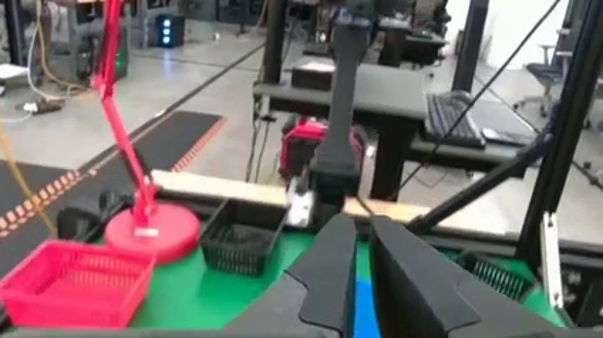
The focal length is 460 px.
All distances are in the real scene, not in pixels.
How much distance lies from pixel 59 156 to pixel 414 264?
125.83 inches

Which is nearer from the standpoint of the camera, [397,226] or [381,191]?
[397,226]

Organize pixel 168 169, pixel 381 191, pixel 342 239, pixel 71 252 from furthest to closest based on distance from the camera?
pixel 168 169 → pixel 381 191 → pixel 71 252 → pixel 342 239

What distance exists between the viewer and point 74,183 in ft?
8.531

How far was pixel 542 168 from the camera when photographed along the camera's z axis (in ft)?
2.466

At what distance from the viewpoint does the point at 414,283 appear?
0.230ft

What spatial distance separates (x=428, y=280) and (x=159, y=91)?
4669mm

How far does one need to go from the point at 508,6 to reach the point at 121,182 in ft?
11.555

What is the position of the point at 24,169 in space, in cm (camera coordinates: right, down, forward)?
(-158.4, 0.3, 268.3)

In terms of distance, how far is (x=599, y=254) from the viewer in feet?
2.712

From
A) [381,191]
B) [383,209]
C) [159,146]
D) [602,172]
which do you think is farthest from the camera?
[602,172]

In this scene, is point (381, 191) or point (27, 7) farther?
point (27, 7)

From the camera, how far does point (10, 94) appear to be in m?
3.814

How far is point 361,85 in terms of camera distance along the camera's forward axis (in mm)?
1288

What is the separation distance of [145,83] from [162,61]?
0.910m

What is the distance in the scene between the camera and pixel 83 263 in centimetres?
62.8

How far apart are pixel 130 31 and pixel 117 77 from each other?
2.763ft

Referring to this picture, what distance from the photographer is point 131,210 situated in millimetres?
770

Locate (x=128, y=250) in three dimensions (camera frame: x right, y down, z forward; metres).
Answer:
(-0.230, 0.109, 0.626)

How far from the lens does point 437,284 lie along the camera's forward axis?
69mm

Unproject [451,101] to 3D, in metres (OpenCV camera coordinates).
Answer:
(0.492, -0.221, 1.484)

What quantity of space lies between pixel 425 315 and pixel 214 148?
3.310 metres

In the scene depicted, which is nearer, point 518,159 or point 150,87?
point 518,159
